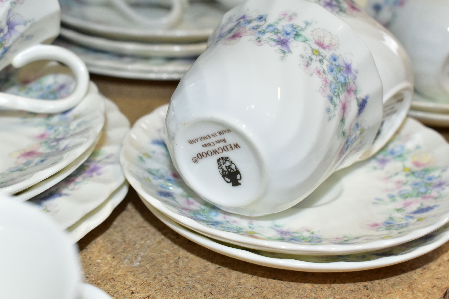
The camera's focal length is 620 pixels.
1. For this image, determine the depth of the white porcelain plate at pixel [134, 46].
14 inches from the camera.
